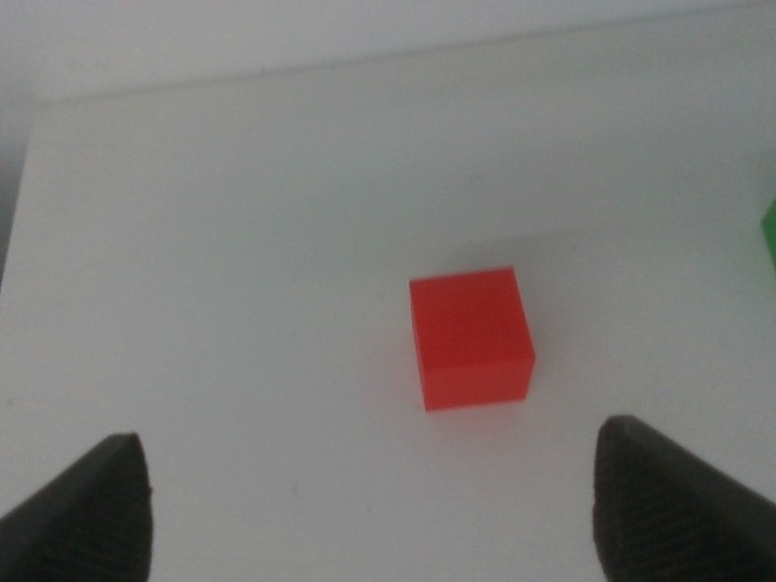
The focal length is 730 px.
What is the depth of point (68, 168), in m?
0.498
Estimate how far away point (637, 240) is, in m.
0.414
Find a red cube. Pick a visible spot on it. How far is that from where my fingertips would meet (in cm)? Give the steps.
Where the fingertips would meet: pixel (379, 482), depth ≈ 11.9 cm
Red cube: pixel (476, 353), depth ≈ 33.2 cm
Forward = object depth - fingertip depth = 33.2 - 11.9 = 21.3 cm
Right of the fingertips ≈ 5.1 cm
Down from the fingertips ≈ -0.3 cm
Total distance = √(forward² + right² + down²) = √(21.3² + 5.1² + (-0.3)²) = 21.9 cm
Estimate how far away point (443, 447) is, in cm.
36.3
